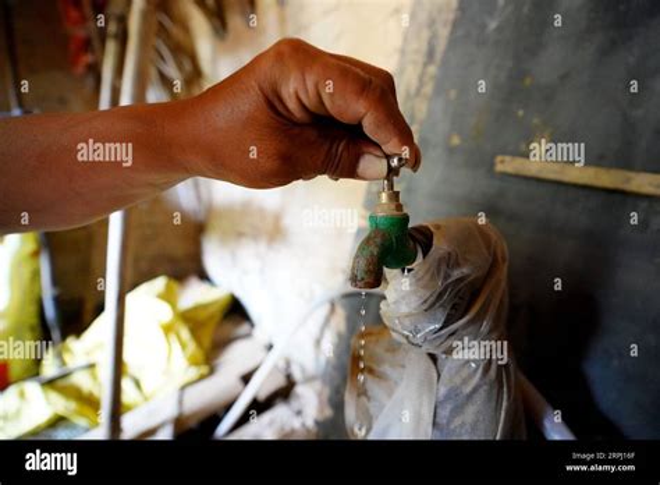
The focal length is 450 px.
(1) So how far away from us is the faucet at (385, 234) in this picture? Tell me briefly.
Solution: In camera coordinates, the faucet at (385, 234) has a depth of 31.1 centimeters.
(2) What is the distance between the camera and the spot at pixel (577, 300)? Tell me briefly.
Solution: The spot at pixel (577, 300) has a depth from the camera of 44.6 centimeters.
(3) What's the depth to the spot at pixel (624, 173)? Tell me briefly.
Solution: The z-distance from the camera to the spot at pixel (624, 173) is 39.9 centimeters.
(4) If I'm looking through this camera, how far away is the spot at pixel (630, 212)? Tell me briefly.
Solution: The spot at pixel (630, 212) lies at roughly 40.3 centimeters from the camera.
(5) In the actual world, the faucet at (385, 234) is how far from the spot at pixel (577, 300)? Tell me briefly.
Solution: The distance from the faucet at (385, 234) to the spot at pixel (577, 300) is 25.7 centimeters.
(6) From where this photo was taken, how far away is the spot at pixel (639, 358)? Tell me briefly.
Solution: The range from the camera to the spot at pixel (639, 358) is 41.1 centimeters.
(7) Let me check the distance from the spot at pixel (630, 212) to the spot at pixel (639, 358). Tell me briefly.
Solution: The distance from the spot at pixel (630, 212) to the spot at pixel (639, 358) is 13.5 centimeters.
